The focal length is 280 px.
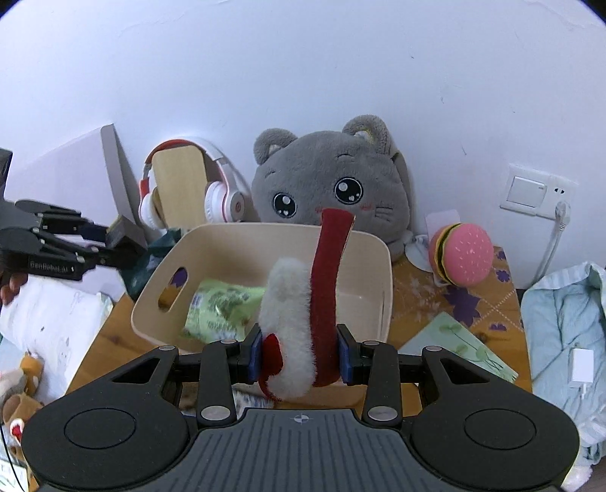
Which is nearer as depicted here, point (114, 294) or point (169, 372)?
point (169, 372)

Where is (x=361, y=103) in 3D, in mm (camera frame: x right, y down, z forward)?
(90, -239, 363)

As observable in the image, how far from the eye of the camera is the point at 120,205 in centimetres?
54.6

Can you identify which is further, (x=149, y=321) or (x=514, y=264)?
(x=514, y=264)

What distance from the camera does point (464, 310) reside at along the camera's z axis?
0.377m

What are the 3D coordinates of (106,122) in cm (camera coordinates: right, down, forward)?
(-43.9, -32.3, 46.6)

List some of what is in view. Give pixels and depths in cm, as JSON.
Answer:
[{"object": "red-and-white plush", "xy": [299, 325], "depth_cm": 11.2}]

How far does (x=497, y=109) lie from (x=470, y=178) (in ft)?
0.425

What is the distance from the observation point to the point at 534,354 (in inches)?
13.14

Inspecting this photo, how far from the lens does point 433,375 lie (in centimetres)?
7.1

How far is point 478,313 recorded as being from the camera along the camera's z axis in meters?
0.367

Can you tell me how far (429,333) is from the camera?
0.356 m

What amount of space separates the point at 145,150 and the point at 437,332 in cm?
64.4

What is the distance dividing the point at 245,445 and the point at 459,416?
0.048 m

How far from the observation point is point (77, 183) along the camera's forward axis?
1.749 feet

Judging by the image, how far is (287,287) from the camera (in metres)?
0.115

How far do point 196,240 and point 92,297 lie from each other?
0.715 metres

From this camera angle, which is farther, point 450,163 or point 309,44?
point 450,163
